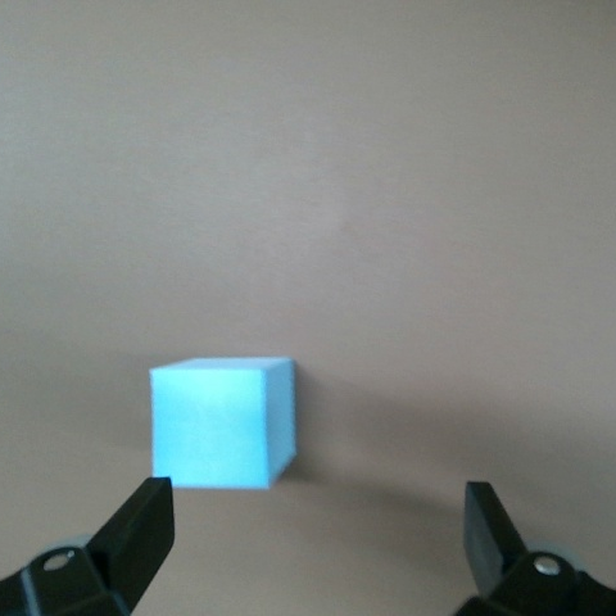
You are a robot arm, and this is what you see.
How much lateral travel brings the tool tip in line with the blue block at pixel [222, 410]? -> 5.4 cm to the left.
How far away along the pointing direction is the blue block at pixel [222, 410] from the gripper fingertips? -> Approx. 8.1 cm.
